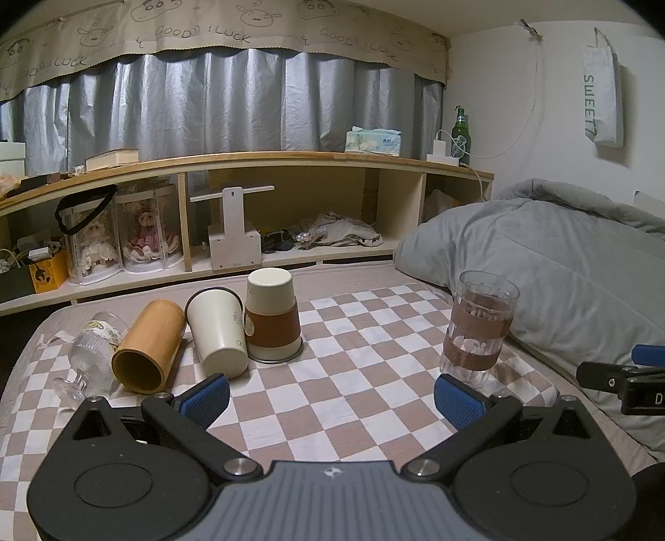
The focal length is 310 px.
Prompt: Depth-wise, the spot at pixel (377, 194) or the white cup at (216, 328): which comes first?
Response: The white cup at (216, 328).

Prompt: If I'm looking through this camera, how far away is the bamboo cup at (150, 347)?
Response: ~30.2 cm.

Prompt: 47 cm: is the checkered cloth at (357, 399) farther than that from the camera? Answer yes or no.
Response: No.

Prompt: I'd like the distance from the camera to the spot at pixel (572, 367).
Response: ~45.8 cm.

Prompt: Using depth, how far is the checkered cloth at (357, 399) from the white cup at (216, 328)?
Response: ~18.3 cm.

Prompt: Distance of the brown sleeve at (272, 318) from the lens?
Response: ~37.0 cm.

